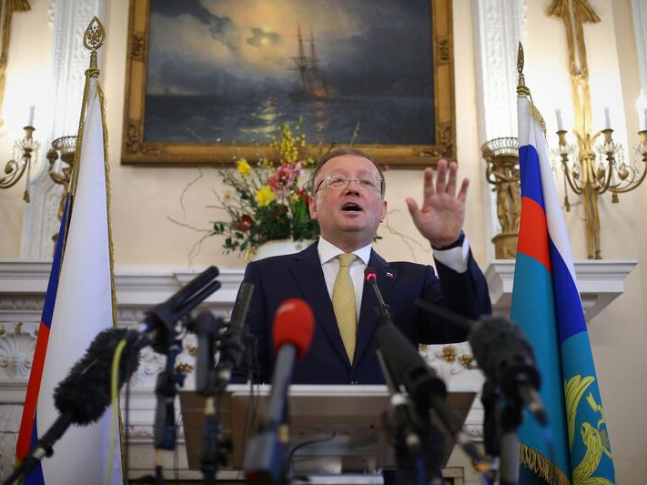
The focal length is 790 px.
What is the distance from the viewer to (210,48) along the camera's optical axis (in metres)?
5.02

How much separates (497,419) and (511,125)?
3520 millimetres

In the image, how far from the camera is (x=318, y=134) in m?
4.86

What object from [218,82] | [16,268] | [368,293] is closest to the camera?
[368,293]

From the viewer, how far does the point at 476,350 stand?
5.06ft

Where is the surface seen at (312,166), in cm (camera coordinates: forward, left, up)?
(471, 6, 45)

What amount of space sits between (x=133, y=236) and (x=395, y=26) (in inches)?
83.6

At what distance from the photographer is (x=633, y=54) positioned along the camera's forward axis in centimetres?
506

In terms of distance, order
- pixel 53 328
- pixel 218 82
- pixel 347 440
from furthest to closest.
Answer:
pixel 218 82 → pixel 53 328 → pixel 347 440

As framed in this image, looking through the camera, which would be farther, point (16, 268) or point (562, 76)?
point (562, 76)

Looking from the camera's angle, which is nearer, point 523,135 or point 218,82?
point 523,135

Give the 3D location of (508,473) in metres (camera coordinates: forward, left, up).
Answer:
(1.50, -0.35, -0.44)

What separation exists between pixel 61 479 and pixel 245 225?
1712mm

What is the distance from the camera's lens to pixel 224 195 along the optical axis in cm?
478

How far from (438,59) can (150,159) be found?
6.26 ft

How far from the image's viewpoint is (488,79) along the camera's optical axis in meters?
4.95

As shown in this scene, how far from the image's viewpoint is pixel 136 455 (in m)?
4.11

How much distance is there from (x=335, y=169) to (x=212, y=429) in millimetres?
1435

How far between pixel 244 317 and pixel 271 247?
238cm

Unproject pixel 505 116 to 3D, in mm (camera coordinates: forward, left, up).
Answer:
(4869, -1126, 783)

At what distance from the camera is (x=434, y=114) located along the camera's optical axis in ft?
16.2

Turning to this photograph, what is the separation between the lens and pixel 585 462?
114 inches
